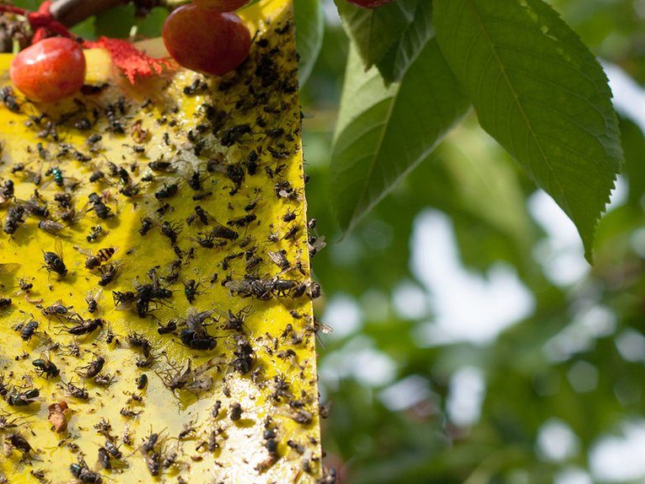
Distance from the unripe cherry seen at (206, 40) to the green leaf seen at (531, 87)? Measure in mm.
87
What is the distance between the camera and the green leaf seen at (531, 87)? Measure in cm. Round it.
35
